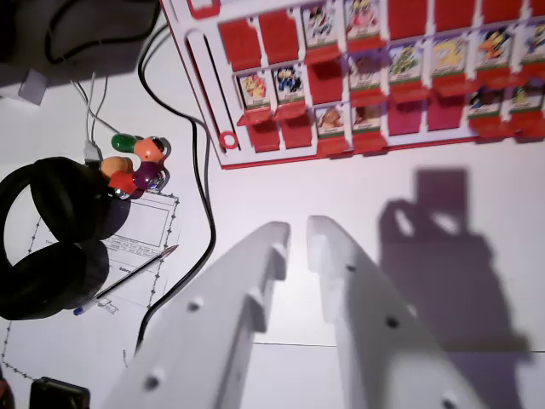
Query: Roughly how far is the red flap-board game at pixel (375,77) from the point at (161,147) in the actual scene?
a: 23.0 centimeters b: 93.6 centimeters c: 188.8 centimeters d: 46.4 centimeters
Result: a
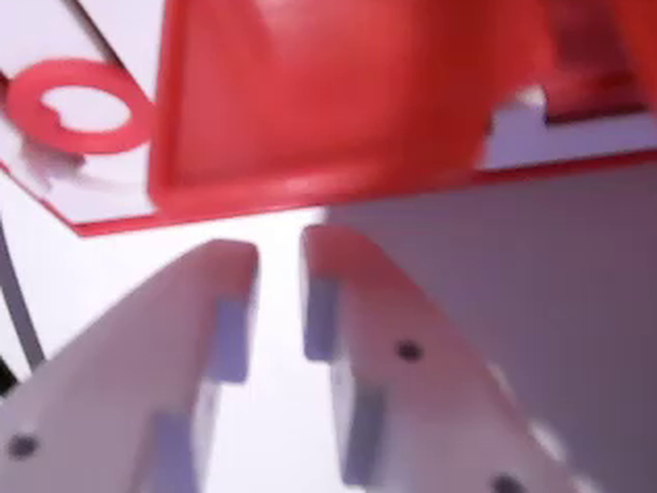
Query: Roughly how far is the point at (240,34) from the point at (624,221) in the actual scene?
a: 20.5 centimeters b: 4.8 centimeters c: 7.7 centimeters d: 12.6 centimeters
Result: c
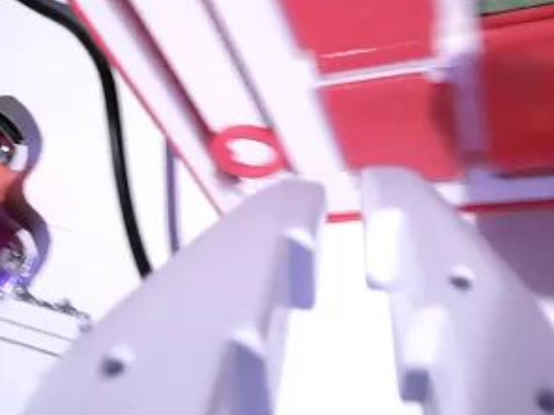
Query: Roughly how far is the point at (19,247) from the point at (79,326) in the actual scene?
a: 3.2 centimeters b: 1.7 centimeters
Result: a
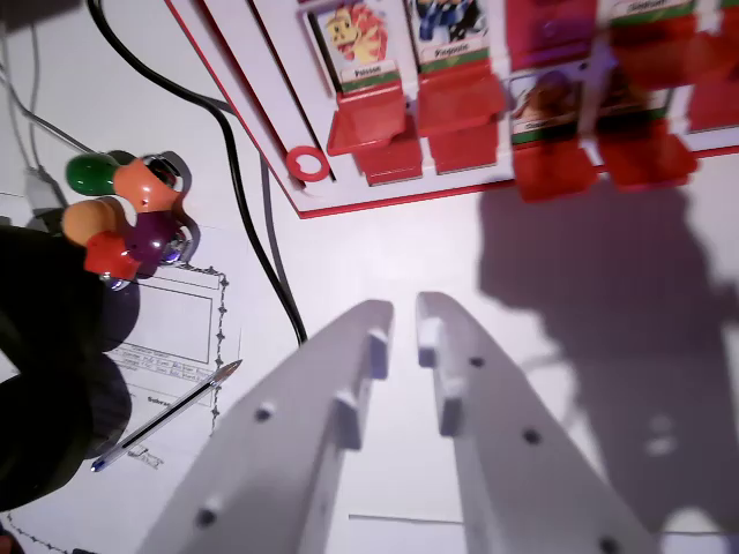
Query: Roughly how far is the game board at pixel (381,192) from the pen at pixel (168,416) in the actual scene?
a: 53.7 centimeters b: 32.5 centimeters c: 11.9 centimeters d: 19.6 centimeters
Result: d
